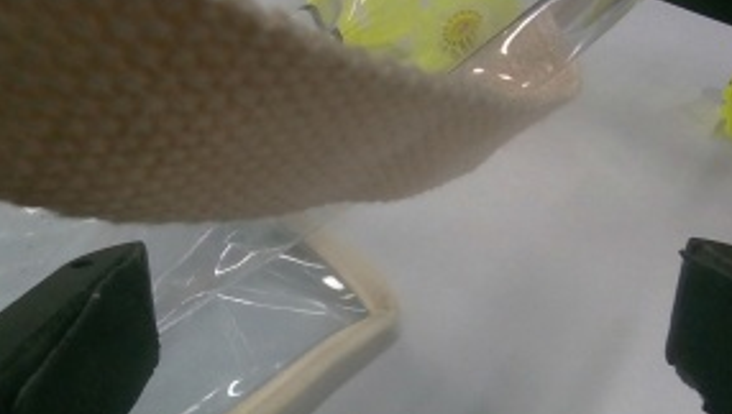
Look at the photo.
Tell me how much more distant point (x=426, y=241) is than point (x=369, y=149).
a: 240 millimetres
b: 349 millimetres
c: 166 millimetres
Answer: c: 166 millimetres
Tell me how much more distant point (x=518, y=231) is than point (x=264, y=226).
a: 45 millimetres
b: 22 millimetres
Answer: a: 45 millimetres
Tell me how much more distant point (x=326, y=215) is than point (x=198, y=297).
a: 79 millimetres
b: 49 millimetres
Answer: b: 49 millimetres
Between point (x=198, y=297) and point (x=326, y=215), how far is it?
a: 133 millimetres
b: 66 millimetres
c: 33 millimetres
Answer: b: 66 millimetres
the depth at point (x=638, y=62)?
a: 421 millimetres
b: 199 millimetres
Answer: a: 421 millimetres
